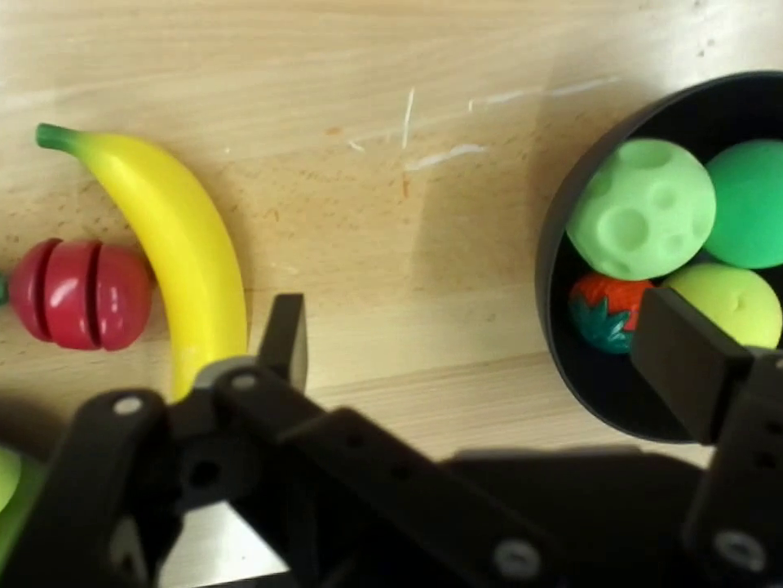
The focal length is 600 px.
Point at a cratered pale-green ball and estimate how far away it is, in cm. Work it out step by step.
Location: (641, 209)
Opposite edges: (594, 176), (696, 251)
Span in pixels = sqrt((696 - 594)^2 + (251 - 176)^2) = 127 px
Physical span ≈ 5.7 cm
Distance = focal length * physical span / span in pixels = 600 * 5.7 / 127 = 26.9 cm
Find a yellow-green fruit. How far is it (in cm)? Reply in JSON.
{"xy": [731, 303], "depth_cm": 28.3}
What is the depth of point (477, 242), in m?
0.312
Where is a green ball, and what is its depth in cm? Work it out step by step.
Location: (767, 205)
Opposite edges: (767, 268), (770, 139)
Span in pixels = sqrt((770 - 767)^2 + (268 - 139)^2) = 129 px
Physical span ≈ 5.9 cm
Distance = focal length * physical span / span in pixels = 600 * 5.9 / 129 = 27.4 cm
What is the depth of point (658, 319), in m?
0.149
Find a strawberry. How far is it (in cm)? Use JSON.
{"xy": [607, 310], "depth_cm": 29.3}
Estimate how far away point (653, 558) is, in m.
0.075
